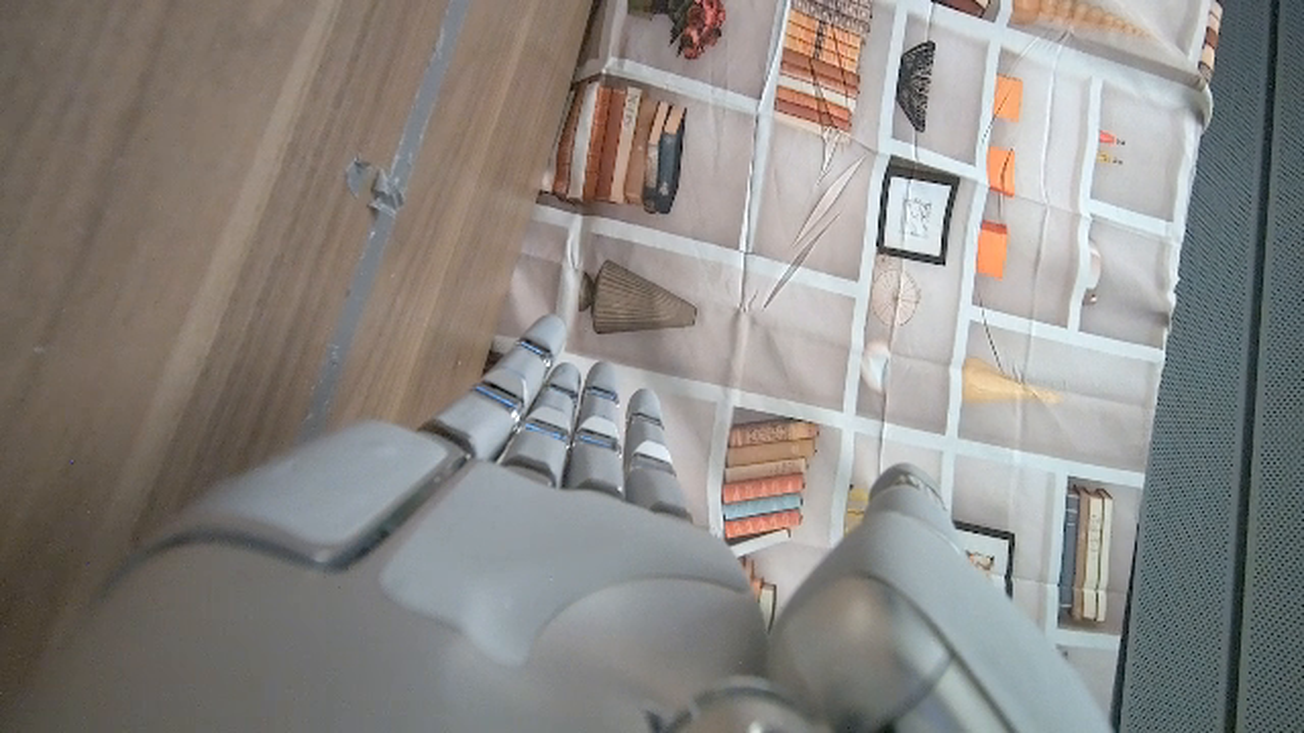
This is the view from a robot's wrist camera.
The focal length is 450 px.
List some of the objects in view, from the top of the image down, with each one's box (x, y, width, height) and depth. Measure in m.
1. bookshelf print fabric: [499, 0, 723, 656], 0.554 m
2. wooden panel: [332, 0, 255, 424], 0.331 m

